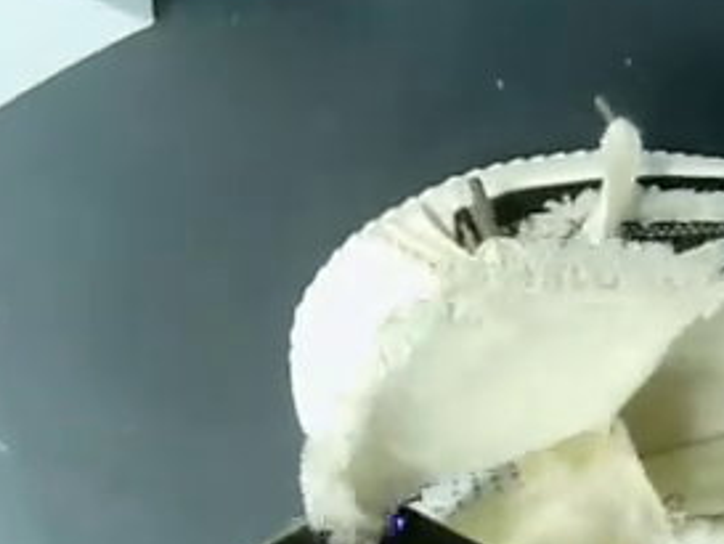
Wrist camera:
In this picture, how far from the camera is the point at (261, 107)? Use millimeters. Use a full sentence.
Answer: Looking through the camera, the point at (261, 107) is about 193 millimeters away.
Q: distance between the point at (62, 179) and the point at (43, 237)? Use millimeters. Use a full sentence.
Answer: Going straight from the point at (62, 179) to the point at (43, 237) covers 29 millimeters.
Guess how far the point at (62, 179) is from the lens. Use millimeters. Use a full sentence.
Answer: The z-distance from the camera to the point at (62, 179) is 220 millimeters.
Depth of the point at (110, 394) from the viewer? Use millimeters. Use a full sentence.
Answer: The depth of the point at (110, 394) is 224 millimeters.
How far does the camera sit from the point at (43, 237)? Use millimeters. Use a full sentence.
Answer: In this image, the depth of the point at (43, 237) is roughly 226 millimeters.
